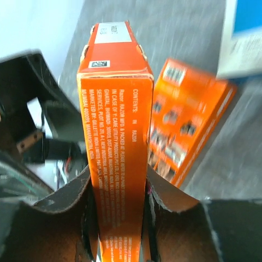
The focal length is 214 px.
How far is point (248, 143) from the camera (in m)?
0.224
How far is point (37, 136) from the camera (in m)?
0.254
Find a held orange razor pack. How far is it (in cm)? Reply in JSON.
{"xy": [115, 136], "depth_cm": 7.6}
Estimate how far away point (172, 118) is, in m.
0.276
